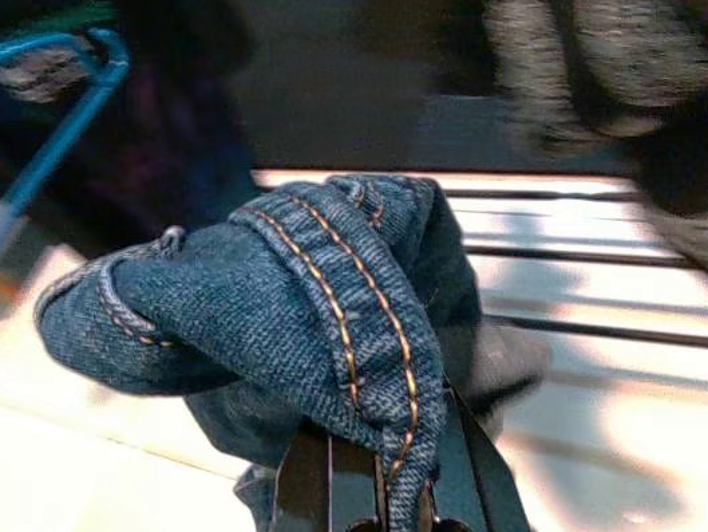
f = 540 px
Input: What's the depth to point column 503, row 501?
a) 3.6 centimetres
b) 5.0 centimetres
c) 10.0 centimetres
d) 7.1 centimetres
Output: d
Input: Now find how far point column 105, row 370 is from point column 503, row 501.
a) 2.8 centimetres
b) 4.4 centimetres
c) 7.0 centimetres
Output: c
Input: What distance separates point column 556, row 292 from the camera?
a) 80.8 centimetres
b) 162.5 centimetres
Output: a
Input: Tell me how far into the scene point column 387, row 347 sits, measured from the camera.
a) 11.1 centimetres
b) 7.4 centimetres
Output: b
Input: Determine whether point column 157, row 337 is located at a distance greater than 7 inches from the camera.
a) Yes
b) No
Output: b
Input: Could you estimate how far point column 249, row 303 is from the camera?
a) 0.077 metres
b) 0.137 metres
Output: a
